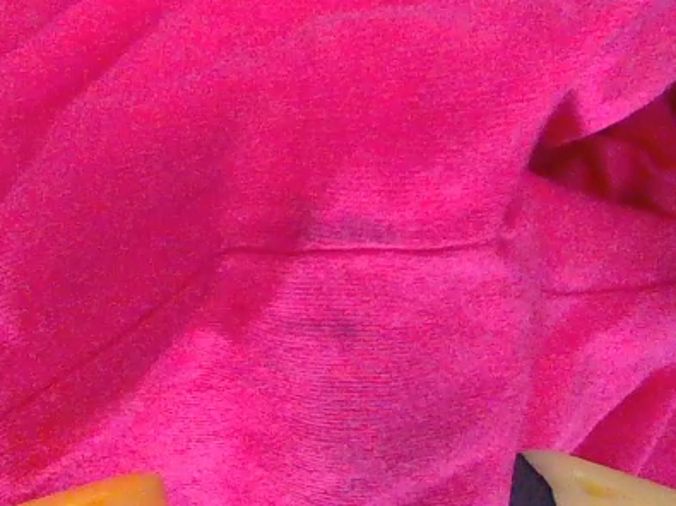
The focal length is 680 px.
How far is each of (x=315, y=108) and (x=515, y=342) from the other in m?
0.058

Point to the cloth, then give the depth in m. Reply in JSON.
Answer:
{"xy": [303, 257], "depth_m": 0.120}

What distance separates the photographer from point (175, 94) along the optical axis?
12.8 cm

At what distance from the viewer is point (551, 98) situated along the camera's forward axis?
123 millimetres

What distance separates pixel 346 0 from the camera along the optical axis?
13.5 centimetres

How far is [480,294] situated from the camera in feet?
0.412

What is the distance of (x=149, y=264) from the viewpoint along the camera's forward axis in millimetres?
125

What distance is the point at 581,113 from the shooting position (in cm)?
13.6

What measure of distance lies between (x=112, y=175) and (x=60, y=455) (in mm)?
51

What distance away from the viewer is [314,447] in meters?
0.120

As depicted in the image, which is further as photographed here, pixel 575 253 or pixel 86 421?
pixel 575 253

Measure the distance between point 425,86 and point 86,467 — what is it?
0.092 meters

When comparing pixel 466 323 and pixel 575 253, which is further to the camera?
pixel 575 253

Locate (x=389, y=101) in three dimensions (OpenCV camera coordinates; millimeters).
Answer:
(9, -27, 122)

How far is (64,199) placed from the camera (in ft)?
0.407

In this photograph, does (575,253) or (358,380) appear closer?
(358,380)

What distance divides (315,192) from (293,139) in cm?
1.1

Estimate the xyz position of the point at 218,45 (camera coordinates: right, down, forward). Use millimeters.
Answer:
(-24, -41, 131)
